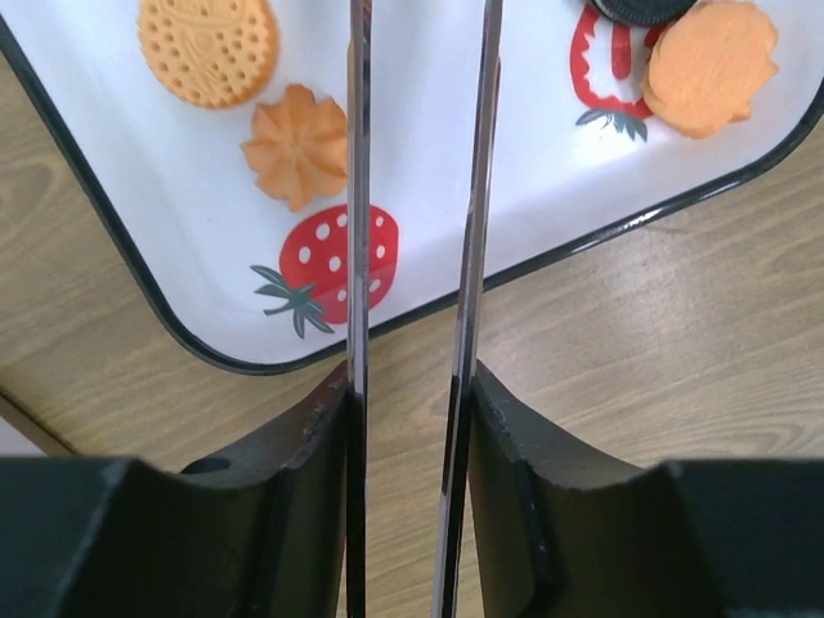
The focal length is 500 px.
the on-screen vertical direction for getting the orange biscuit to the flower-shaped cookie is down
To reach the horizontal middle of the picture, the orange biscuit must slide right.
